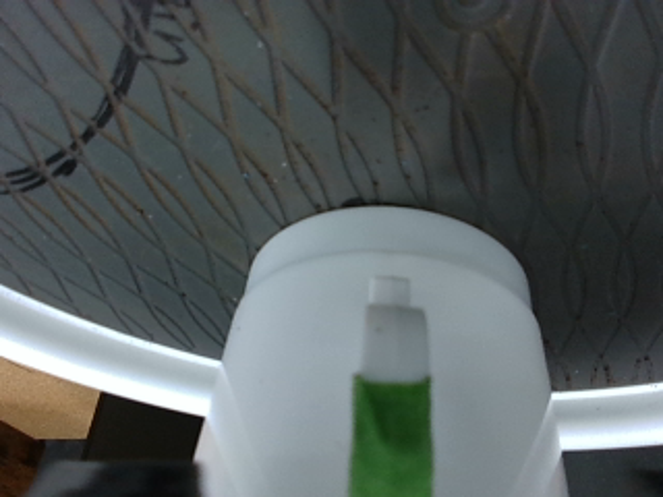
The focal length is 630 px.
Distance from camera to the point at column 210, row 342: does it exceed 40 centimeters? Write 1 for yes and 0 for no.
0
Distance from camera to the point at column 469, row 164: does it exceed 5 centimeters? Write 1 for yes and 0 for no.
1
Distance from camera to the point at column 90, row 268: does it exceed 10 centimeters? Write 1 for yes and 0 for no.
1
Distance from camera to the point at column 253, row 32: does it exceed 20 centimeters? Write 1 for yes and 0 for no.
0
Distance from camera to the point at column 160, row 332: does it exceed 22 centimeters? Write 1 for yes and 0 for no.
0
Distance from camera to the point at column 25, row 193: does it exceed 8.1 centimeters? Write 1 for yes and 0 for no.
1
